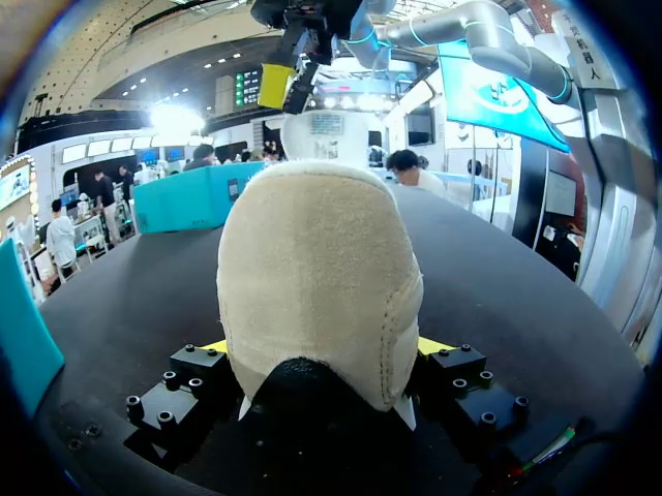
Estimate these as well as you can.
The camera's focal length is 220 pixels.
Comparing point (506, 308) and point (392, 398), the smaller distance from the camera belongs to point (392, 398).
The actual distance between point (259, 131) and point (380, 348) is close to 6.698 m.
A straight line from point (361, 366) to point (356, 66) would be 6.221 m long.
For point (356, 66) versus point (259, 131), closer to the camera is point (356, 66).
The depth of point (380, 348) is 0.064 m.
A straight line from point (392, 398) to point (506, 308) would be 0.184 m long.
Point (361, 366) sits 0.063 m from the camera.
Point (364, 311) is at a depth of 0.064 m.
